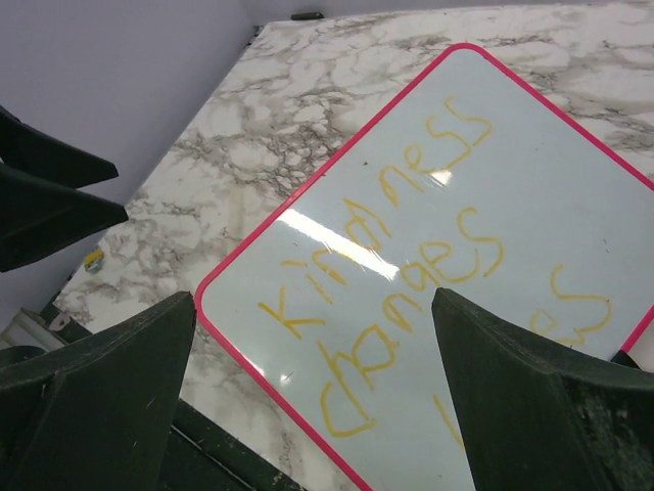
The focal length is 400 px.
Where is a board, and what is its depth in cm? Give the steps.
Position in the image: (471, 189)
Edge pixels: (297, 423), (596, 139)
Size in the image = sqrt((596 - 297)**2 + (423 - 139)**2) = 412 px
Actual size ~ 34.8 cm
Depth = focal length * actual size / size in the image = 400 * 34.8 / 412 = 33.8 cm
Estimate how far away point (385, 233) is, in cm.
32.9
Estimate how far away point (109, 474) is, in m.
0.095
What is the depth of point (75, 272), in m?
0.675
